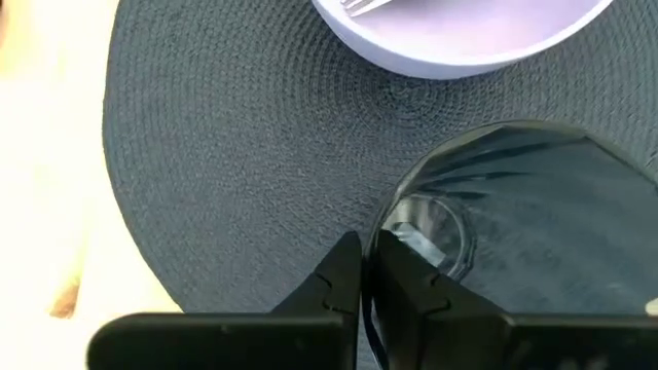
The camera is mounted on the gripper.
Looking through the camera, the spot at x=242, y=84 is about 19 centimeters away.
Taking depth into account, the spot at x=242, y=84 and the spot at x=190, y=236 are 9 centimeters apart.
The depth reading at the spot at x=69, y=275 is 20 centimeters.
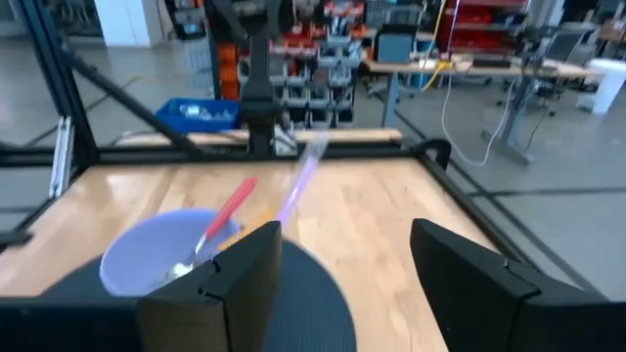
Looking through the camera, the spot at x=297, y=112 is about 234 centimeters away.
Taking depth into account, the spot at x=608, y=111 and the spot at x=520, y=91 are 238 centimeters apart.
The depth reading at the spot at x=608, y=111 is 403 centimeters.
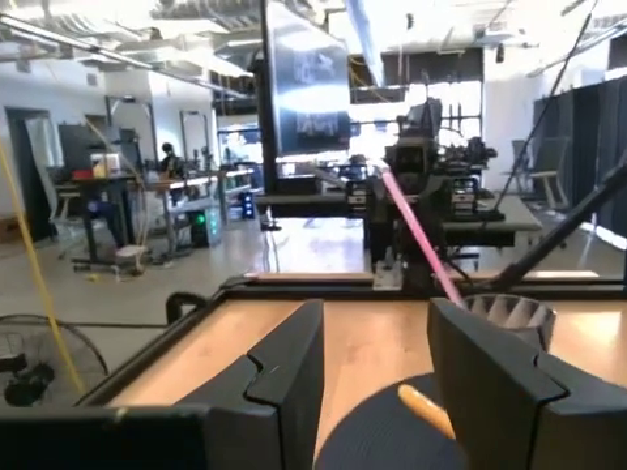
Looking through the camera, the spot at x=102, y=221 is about 460 centimeters away.
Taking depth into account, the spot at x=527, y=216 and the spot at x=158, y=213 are 426 centimeters apart.
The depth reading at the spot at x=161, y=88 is 529 centimeters.
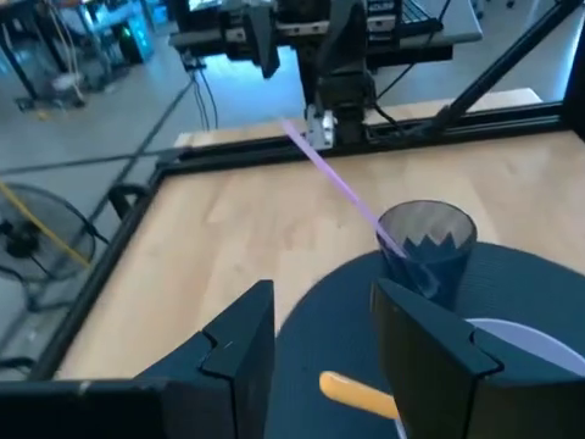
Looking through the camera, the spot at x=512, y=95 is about 76 centimeters away.
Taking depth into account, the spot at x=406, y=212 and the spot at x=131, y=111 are 363 centimeters apart.
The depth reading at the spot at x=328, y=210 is 60 centimeters.
